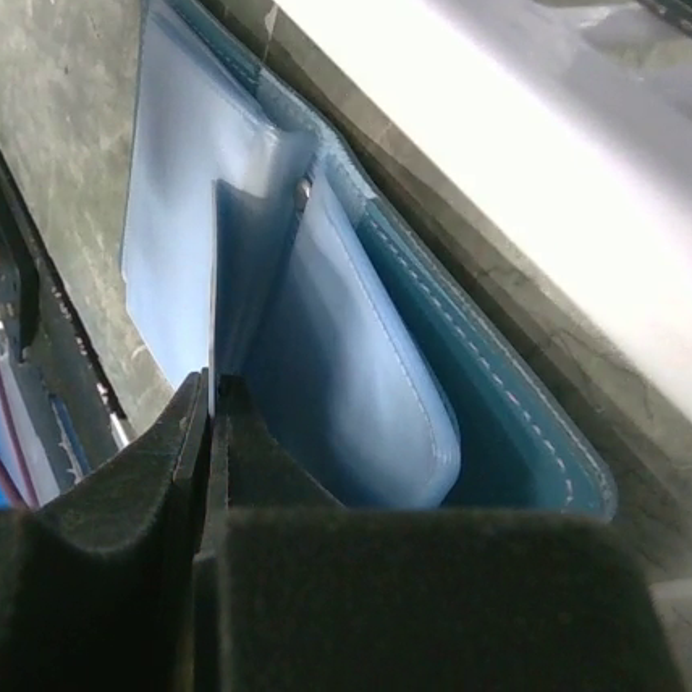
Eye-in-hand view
How far is the card holder at (388, 385) from my fingertips in cm?
~4.8 centimeters

